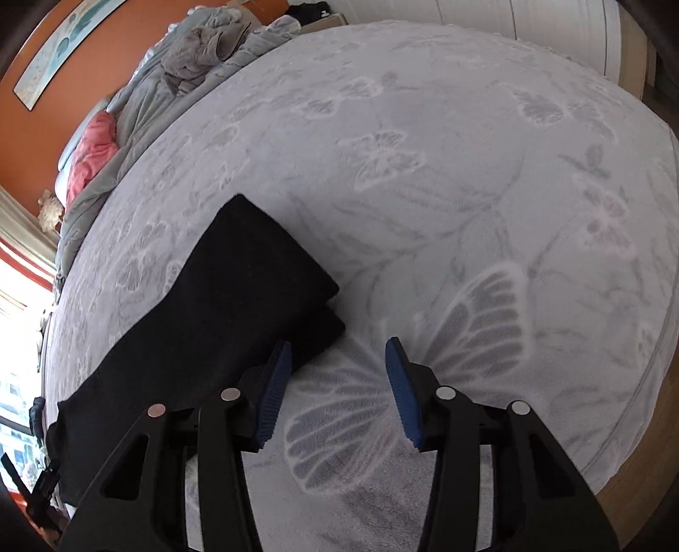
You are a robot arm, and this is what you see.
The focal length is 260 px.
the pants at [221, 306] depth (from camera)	158 millimeters
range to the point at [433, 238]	139 millimeters
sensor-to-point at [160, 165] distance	475 millimeters
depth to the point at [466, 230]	133 millimeters
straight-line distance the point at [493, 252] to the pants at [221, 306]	167 millimeters
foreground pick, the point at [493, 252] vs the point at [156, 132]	The point at [493, 252]
